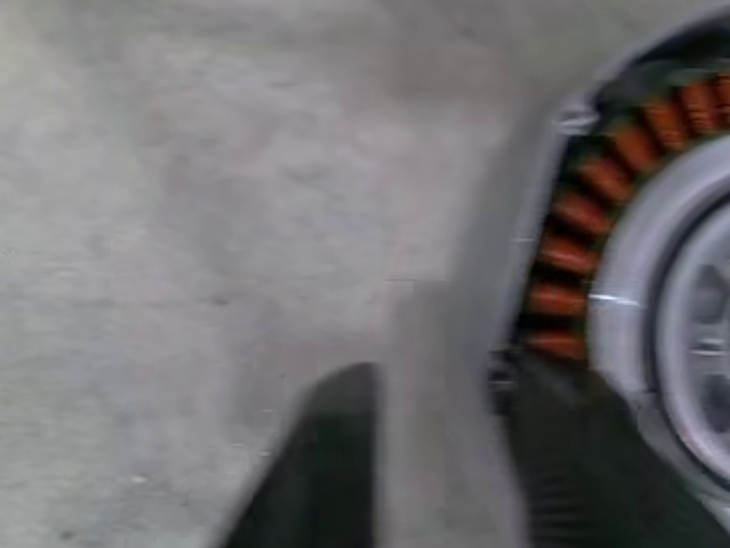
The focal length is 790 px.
- the spot at pixel [209, 494] range from camera: 0.116m.
- the spot at pixel [13, 290] / the spot at pixel [355, 235] distance: 0.050m.
- Euclidean the spot at pixel [323, 348]–the spot at pixel [209, 494]: 0.028m.
- camera range to the spot at pixel [267, 27]: 0.121m.
